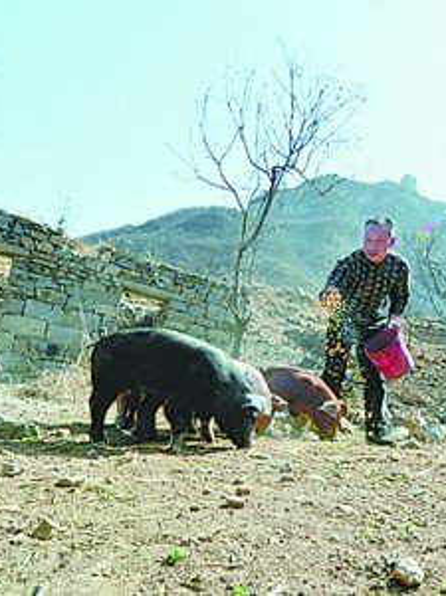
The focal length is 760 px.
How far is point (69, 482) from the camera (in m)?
3.355
